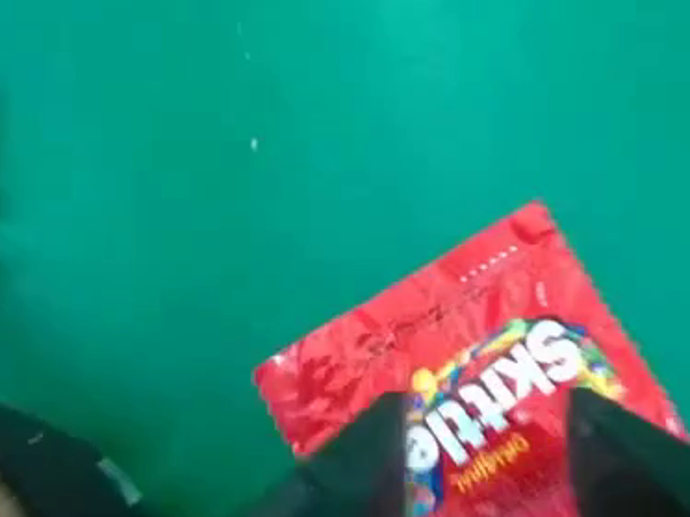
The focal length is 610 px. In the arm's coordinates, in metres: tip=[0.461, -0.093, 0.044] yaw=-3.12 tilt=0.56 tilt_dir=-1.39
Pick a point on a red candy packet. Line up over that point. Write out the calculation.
Red candy packet: pixel (466, 428)
Where the gripper would land: (484, 424)
Error right in the picture ≈ -0.004 m
Error up in the picture ≈ -0.001 m
Picture right, in the arm's axes = (cos(yaw), sin(yaw)) = (cos(-3.12), sin(-3.12)) = (-1.000, -0.022)
Picture up, in the arm's axes = (-sin(yaw), cos(yaw)) = (0.022, -1.000)
Move = error right · picture right + error up · picture up = -0.004 · (-1.000, -0.022) + (-0.001) · (0.022, -1.000) = (0.004, 0.001) m
Target = tip + move = (0.461, -0.093) + (0.004, 0.001) = (0.465, -0.092) m
Length of the move = √(0.004² + 0.001²) = 0.004 m
Already lined up (within 0.02 m)? 0.004 < 0.02, so yes
